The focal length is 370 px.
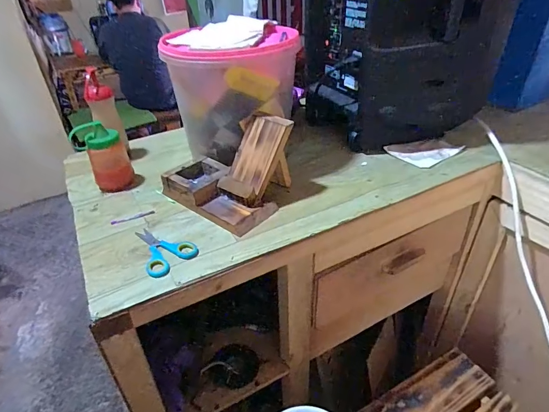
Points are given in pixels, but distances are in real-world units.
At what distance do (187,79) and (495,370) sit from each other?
95.6 cm

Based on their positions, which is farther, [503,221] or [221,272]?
[503,221]

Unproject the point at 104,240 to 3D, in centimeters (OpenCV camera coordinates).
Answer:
(-27.4, 5.6, 59.0)

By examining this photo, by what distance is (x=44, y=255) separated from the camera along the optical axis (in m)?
2.09

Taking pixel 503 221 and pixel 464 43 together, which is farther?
pixel 503 221

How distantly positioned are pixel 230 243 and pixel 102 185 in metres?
0.31

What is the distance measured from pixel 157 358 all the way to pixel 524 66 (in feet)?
3.30

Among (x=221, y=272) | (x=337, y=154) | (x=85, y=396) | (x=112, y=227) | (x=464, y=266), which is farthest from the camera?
(x=85, y=396)

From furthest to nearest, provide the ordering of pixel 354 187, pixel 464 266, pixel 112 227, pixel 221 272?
pixel 464 266 → pixel 354 187 → pixel 112 227 → pixel 221 272

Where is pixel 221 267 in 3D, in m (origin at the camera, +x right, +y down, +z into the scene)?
(-0.077, 0.089, 0.533)

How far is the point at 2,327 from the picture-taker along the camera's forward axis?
1.71m

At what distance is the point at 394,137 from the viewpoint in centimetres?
78.5

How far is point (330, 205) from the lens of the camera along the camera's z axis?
2.075 feet

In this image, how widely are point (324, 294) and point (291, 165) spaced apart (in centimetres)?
25.7

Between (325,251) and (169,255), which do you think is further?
(325,251)

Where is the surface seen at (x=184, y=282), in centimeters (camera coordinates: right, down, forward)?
(-12.5, 10.6, 51.1)

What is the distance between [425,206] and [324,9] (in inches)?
17.70

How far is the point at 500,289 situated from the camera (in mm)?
855

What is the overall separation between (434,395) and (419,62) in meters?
0.67

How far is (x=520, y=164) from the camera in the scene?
2.380ft

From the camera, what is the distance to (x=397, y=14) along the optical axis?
65.4 cm

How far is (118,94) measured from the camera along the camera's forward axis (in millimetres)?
2614

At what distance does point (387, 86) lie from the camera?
729mm
